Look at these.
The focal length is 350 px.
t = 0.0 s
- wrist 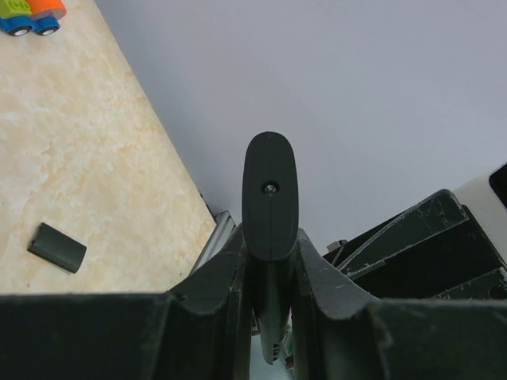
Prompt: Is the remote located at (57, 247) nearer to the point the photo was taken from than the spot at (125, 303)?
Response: nope

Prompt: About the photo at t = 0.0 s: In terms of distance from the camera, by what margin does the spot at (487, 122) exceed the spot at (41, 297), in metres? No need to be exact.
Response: approximately 0.63 m

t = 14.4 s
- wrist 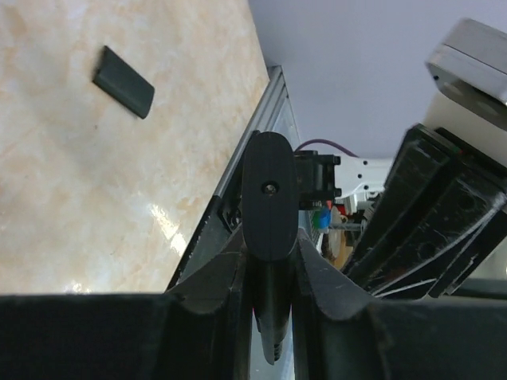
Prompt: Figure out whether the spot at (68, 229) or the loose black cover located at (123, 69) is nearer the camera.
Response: the spot at (68, 229)

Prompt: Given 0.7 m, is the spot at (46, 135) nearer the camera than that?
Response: yep

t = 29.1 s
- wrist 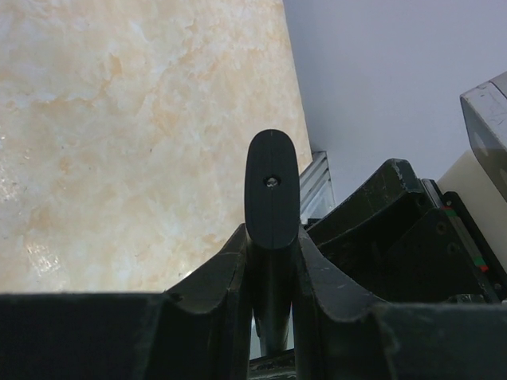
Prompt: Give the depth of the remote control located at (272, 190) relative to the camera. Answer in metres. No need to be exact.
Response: approximately 0.09 m

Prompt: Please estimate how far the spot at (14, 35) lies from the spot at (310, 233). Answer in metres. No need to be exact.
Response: approximately 0.27 m

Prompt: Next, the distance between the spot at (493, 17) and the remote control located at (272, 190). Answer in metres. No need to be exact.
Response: approximately 0.68 m

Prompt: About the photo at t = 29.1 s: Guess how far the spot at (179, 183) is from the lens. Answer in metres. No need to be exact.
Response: approximately 0.42 m

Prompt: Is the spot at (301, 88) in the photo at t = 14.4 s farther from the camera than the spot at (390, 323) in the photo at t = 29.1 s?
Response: yep

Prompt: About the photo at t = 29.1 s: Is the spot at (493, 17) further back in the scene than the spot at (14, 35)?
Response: yep

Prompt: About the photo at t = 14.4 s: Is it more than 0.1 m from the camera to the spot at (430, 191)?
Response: yep

